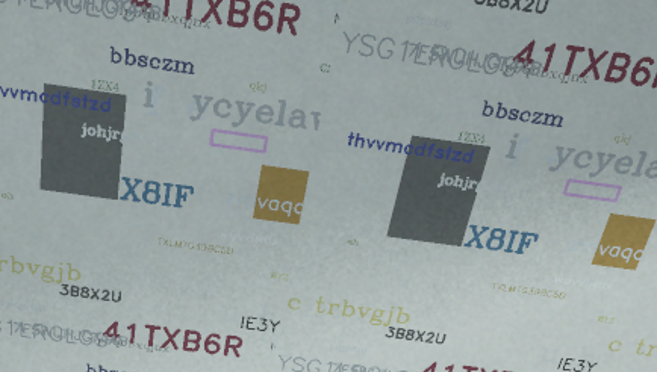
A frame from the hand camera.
3D distance between the surface at (130, 342) and the surface at (424, 9) - 10.7 centimeters
the surface at (189, 186) distance from lens - 17.8 centimeters
the surface at (398, 44) depth estimate - 17.2 centimeters
depth reading for the surface at (18, 227) - 17.7 centimeters
the surface at (242, 248) z-depth - 18.5 centimeters
depth reading for the surface at (130, 342) - 19.1 centimeters
sensor-to-surface at (424, 9) distance - 16.9 centimeters
dist the surface at (189, 186) to the surface at (398, 44) - 5.7 centimeters
